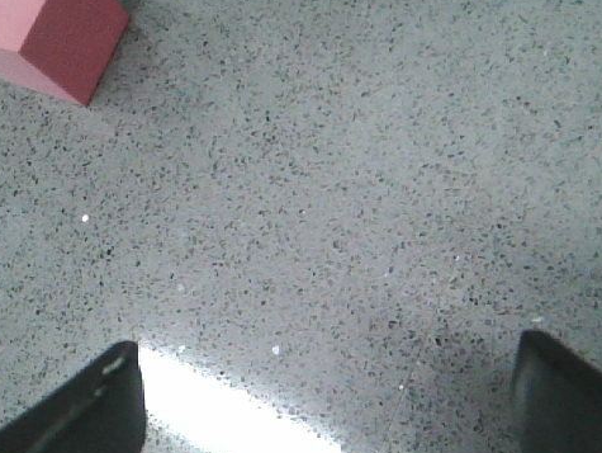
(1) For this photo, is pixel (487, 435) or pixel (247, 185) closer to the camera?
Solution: Pixel (487, 435), by the look of it.
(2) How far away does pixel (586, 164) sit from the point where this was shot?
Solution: Looks like 28.8 cm.
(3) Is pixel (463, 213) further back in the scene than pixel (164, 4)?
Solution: no
